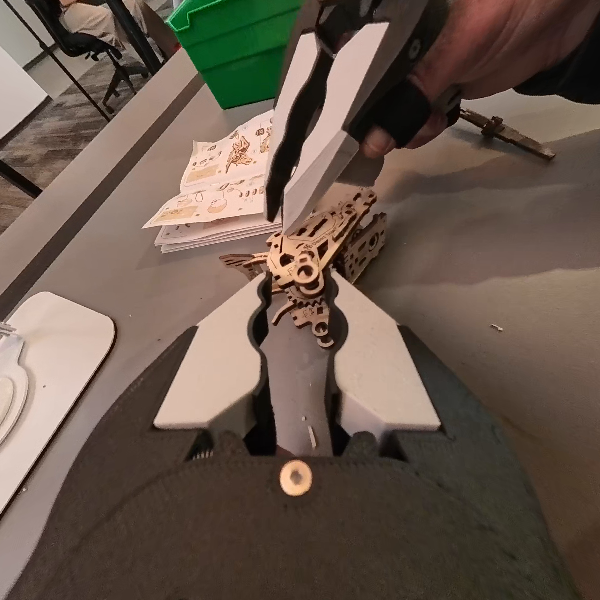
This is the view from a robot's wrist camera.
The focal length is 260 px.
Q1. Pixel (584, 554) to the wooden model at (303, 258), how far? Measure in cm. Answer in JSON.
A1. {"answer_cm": 17.5}

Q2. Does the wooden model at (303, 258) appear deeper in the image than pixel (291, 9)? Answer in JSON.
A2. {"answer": false}

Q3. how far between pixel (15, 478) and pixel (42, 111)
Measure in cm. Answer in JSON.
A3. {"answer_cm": 506.7}

